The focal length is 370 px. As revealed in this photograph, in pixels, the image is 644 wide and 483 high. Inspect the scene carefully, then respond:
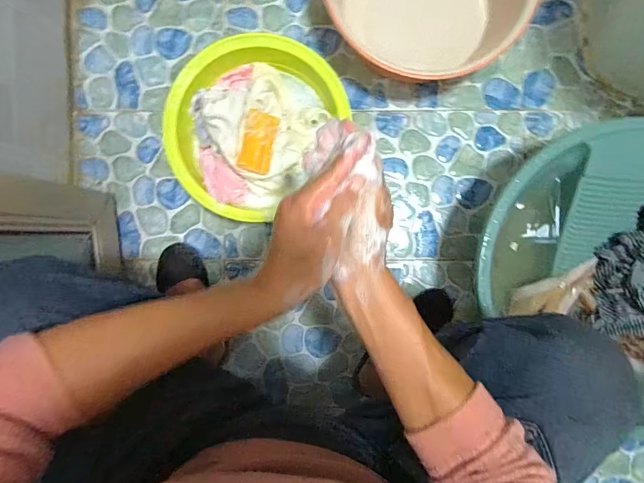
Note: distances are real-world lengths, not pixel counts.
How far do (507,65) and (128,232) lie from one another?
827 mm

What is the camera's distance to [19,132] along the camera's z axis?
2.037 ft

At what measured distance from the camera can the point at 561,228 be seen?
657 mm

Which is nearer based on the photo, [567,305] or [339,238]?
[339,238]

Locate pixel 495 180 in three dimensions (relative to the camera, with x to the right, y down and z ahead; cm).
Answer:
(34.7, -12.2, 74.3)

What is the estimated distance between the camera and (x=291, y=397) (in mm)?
764

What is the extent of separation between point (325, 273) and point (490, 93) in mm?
650

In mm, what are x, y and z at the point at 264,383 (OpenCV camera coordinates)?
(-119, 293, 762)

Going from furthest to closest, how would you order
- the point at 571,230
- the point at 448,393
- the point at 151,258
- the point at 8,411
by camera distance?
the point at 151,258, the point at 571,230, the point at 448,393, the point at 8,411

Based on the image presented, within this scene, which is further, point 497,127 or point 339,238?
point 497,127

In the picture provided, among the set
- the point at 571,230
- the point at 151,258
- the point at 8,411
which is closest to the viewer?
the point at 8,411

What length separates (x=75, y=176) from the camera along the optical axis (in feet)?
2.391

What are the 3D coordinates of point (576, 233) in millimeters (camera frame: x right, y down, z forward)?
(447, -14, 652)

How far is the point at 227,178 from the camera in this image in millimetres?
656

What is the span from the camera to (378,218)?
0.309 metres

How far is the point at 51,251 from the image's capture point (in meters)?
0.561

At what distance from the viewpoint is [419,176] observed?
0.751 meters

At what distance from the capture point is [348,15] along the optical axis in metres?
0.712

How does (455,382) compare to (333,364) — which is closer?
(455,382)

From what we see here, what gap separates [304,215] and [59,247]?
48.9cm

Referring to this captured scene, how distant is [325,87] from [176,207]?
1.213ft

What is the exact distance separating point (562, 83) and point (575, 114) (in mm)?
69

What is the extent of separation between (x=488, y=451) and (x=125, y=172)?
29.30 inches
